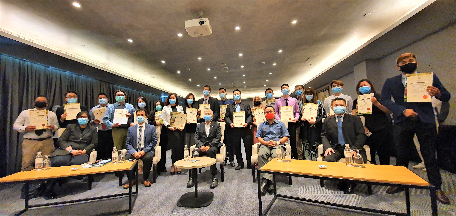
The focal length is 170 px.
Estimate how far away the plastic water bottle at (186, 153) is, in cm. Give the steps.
Opposite edges: (186, 144), (186, 161)
True span: about 27.2 cm
Apparent span = 161 - 144 = 17 px
Distance = focal length * true span / apparent span = 170 * 27.2 / 17 = 272.0 cm
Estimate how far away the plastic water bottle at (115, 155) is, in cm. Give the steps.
Opposite edges: (114, 146), (114, 163)
True span: about 26.7 cm
Apparent span = 163 - 146 = 17 px
Distance = focal length * true span / apparent span = 170 * 26.7 / 17 = 267.0 cm
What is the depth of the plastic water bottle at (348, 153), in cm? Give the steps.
Opposite edges: (348, 143), (346, 165)
True span: about 28.2 cm
Apparent span = sqrt((348 - 346)^2 + (165 - 143)^2) = 22 px
Distance = focal length * true span / apparent span = 170 * 28.2 / 22 = 217.9 cm
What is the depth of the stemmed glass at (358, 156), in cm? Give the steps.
Opposite edges: (357, 148), (359, 163)
True span: about 19.4 cm
Apparent span = sqrt((359 - 357)^2 + (163 - 148)^2) = 15 px
Distance = focal length * true span / apparent span = 170 * 19.4 / 15 = 219.9 cm
